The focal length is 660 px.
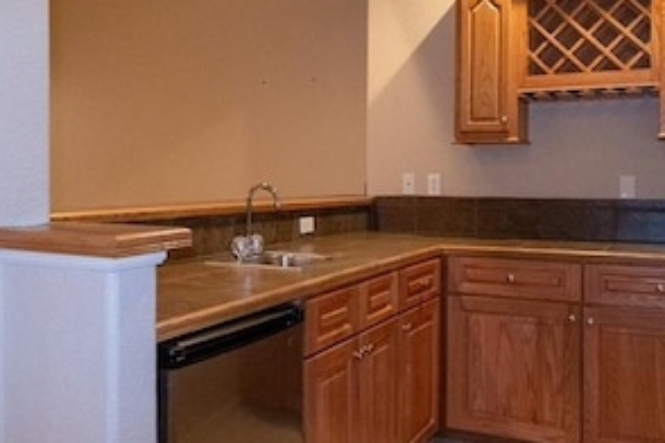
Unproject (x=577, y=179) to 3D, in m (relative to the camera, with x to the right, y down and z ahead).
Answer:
(1.26, -0.22, 3.30)

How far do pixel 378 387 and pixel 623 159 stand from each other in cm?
175

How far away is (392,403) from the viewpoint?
2.55 meters

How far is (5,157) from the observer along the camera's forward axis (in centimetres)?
151

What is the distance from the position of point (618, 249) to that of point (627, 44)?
3.11ft

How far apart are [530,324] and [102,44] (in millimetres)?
4551

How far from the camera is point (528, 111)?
3351 mm

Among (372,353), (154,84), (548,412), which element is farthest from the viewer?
(154,84)

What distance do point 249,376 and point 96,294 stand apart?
0.46 metres

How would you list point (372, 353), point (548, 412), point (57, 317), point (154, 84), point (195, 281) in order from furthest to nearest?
point (154, 84), point (548, 412), point (372, 353), point (195, 281), point (57, 317)

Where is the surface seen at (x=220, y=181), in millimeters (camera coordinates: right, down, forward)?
(-869, -319, 5241)

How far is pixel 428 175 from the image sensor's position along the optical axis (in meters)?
3.65

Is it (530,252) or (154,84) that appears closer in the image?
(530,252)

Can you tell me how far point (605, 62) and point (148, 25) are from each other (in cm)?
390

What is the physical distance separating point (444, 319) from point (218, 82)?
3.00 meters

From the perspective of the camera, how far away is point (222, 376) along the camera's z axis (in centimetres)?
154

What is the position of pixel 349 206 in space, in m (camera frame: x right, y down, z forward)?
(0.10, -0.09, 3.62)

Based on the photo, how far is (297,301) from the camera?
1.90 metres

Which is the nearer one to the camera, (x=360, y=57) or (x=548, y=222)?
(x=548, y=222)

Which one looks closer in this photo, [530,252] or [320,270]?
[320,270]

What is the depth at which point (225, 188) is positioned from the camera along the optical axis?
17.1ft

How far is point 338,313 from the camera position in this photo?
214 cm

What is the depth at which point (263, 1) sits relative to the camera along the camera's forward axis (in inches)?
195
